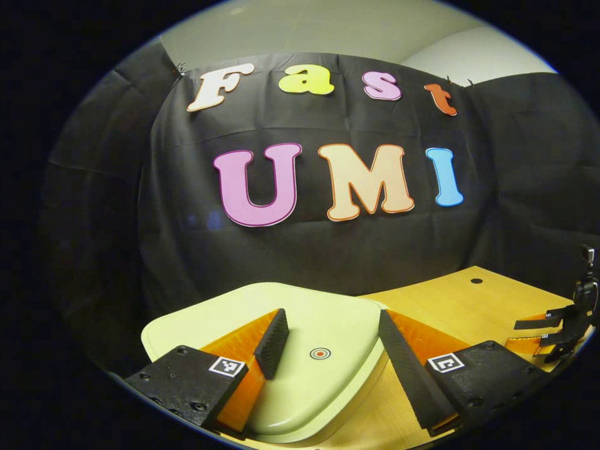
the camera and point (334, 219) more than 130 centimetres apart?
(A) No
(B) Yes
A

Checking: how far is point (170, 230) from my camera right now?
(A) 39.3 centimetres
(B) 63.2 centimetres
B

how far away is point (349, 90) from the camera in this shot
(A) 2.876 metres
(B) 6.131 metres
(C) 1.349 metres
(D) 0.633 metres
D

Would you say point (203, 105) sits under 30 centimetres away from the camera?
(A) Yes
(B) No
B

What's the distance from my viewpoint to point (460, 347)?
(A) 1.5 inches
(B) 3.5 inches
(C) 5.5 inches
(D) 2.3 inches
D

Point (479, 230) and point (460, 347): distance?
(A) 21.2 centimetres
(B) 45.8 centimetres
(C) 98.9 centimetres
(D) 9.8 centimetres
C

